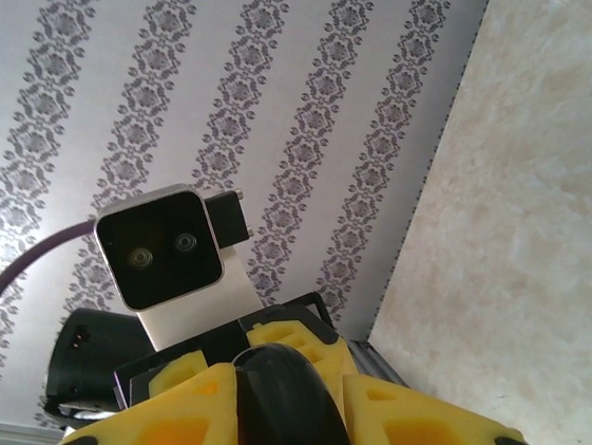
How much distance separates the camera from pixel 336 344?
129mm

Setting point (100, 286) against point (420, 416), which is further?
point (100, 286)

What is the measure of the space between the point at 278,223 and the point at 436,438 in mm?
667

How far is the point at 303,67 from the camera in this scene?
70.4 centimetres

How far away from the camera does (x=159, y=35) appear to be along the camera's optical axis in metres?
0.65

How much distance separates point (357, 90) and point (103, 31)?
413 mm

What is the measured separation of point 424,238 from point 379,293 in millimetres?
182

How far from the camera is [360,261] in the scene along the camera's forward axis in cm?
77.9

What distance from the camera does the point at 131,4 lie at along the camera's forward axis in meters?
0.63

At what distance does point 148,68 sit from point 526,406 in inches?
26.35

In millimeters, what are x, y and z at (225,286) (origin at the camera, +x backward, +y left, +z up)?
(-182, 31, -28)

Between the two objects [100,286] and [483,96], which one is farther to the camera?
[100,286]

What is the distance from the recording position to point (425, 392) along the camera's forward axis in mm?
544

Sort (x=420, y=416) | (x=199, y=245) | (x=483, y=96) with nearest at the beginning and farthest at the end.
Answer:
(x=420, y=416), (x=199, y=245), (x=483, y=96)

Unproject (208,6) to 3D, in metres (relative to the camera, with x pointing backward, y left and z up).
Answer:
(-0.656, 0.137, 0.337)

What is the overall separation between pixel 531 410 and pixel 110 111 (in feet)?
2.22

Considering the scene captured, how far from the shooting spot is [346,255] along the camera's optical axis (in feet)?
2.53

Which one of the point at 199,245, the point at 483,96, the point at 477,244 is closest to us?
the point at 199,245

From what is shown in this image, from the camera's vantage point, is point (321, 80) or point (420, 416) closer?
point (420, 416)

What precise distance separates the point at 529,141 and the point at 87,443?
560 millimetres

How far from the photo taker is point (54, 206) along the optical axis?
649mm

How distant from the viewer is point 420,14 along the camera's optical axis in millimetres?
733

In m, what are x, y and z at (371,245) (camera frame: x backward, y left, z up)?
(-0.778, -0.142, -0.044)
